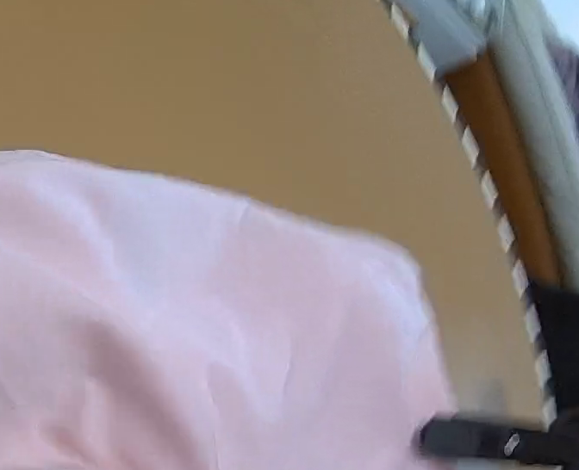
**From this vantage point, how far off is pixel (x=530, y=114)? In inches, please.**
about 53.0 in

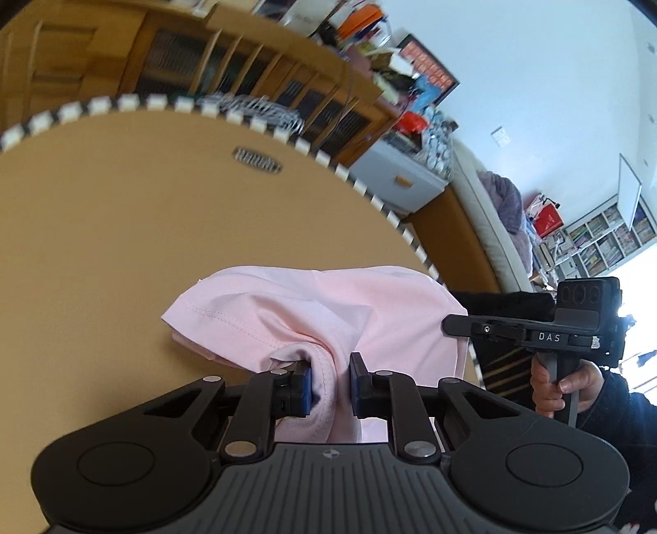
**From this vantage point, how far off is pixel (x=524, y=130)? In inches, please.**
about 57.1 in

